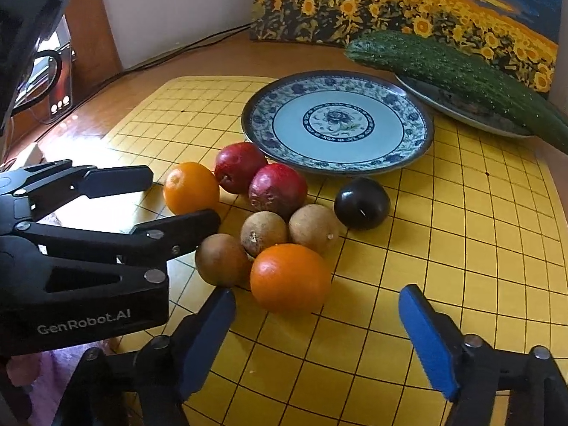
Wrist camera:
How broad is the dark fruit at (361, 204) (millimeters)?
roughly 28 millimeters
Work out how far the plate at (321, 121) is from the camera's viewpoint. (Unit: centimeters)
Close to 19.9 centimeters.
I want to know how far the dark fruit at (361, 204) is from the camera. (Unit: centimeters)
Maybe 12.9 centimeters.
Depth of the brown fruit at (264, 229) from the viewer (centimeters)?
11.8 centimeters or so.
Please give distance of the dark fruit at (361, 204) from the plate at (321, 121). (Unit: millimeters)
I'd say 100 millimeters.
